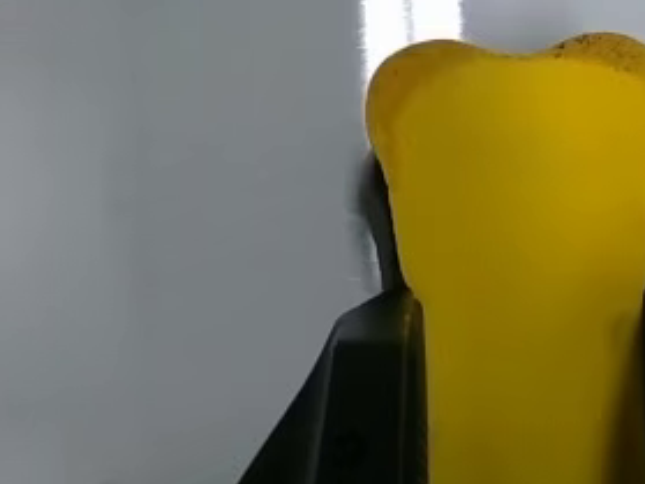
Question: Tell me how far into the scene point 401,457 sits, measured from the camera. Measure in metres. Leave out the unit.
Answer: 0.068

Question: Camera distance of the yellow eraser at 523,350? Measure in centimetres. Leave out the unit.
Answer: 9.1

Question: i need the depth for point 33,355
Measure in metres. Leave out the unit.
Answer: 0.115

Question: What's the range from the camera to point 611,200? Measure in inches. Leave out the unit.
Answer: 3.7

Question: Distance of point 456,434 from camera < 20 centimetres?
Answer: yes

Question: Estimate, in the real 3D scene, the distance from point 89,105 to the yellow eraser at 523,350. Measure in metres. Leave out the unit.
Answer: 0.064

